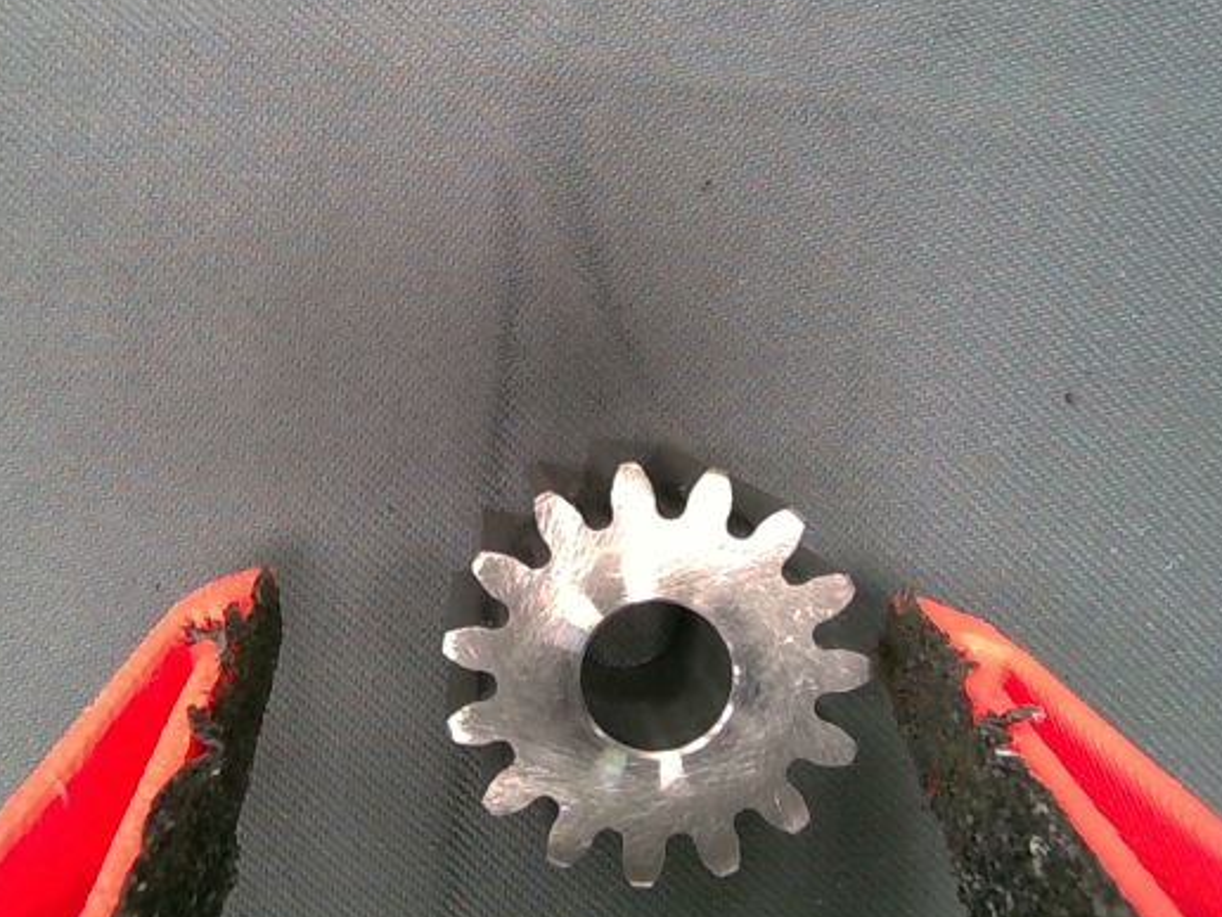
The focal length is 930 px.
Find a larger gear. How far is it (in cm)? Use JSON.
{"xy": [652, 792], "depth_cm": 9.1}
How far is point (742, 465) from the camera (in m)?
0.115
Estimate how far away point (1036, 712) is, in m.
0.077
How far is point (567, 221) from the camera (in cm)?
11.3
